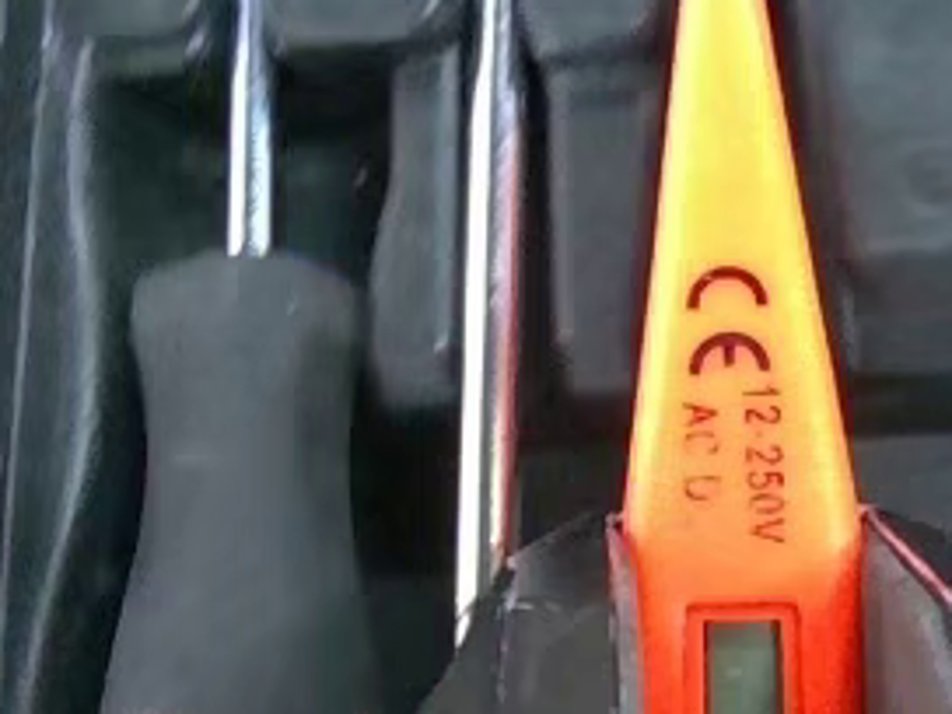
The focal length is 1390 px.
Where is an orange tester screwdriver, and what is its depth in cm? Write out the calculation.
Pixel: (743, 526)
Endpoints: (624, 515), (858, 507)
Size in the image = √((858 − 624)² + (515 − 507)²) = 234 px
Physical size ≈ 1.6 cm
Depth = focal length × physical size / size in the image = 1390 × 1.6 / 234 = 9.5 cm
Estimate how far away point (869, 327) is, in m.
0.101
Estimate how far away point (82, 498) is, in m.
0.103
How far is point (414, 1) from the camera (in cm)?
11.1
